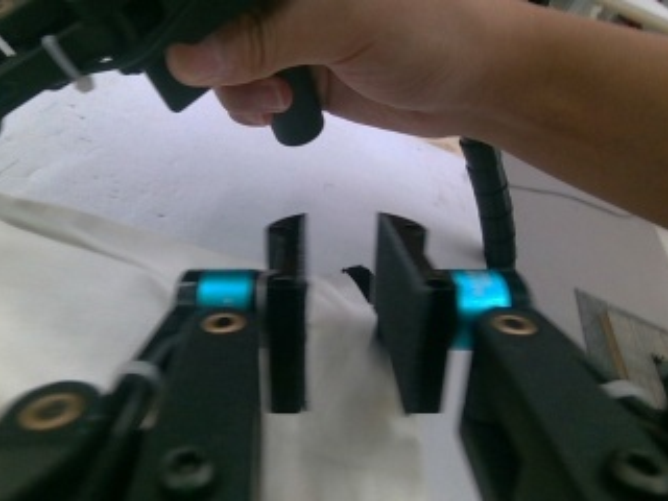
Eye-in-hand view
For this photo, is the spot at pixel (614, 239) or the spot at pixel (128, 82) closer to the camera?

It's the spot at pixel (128, 82).

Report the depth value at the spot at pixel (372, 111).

It's roughly 8.0 inches from the lens.

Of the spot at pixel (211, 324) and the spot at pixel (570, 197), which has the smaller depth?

Should be the spot at pixel (211, 324).

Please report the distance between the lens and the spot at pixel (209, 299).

Maybe 3.3 inches.

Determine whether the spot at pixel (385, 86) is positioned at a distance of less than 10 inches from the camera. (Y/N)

Y

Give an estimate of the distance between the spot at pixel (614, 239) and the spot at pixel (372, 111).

They're about 76.6 inches apart.

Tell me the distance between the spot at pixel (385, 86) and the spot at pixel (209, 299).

They're about 4.5 inches apart.

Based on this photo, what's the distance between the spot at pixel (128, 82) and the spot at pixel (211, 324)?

Roughly 9.4 inches.

